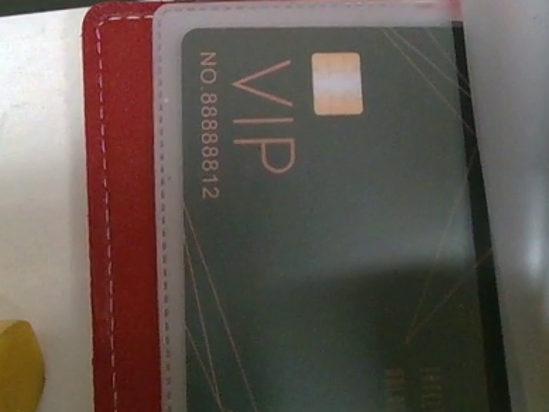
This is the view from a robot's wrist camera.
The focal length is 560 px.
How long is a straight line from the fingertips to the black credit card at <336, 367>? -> 0.007m.
